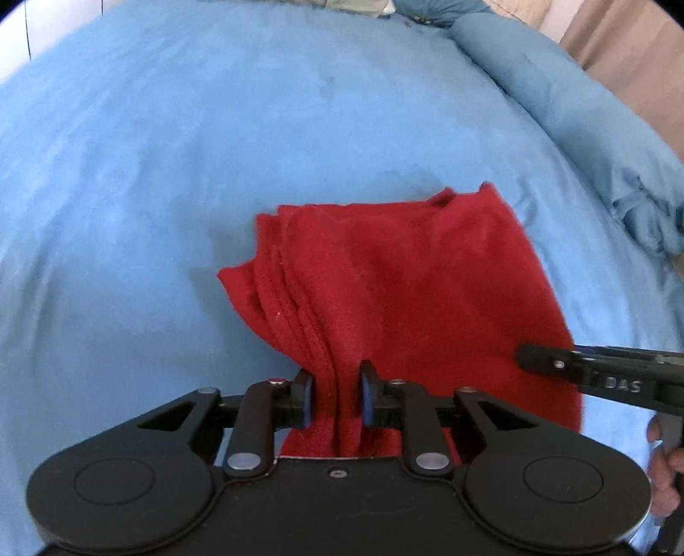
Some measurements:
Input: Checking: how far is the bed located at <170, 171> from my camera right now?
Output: The camera sees the bed located at <170, 171> at a depth of 21.9cm.
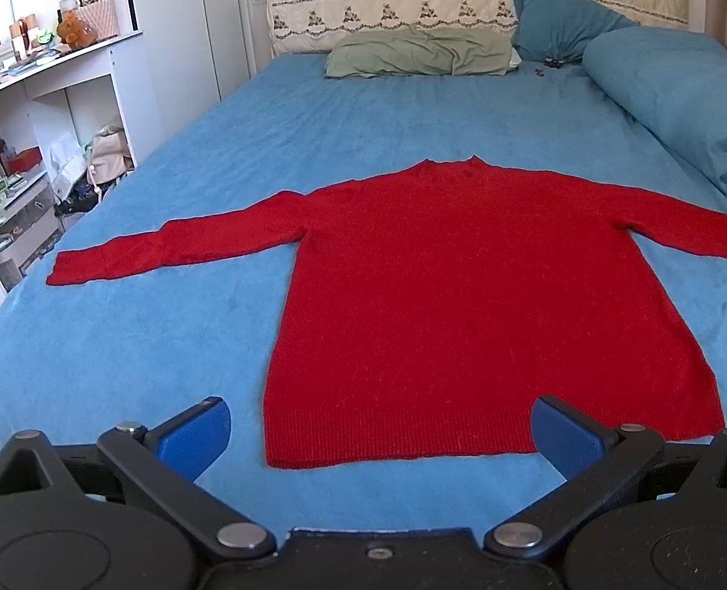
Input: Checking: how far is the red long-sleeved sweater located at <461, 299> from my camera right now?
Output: The camera sees the red long-sleeved sweater located at <461, 299> at a depth of 50.9cm.
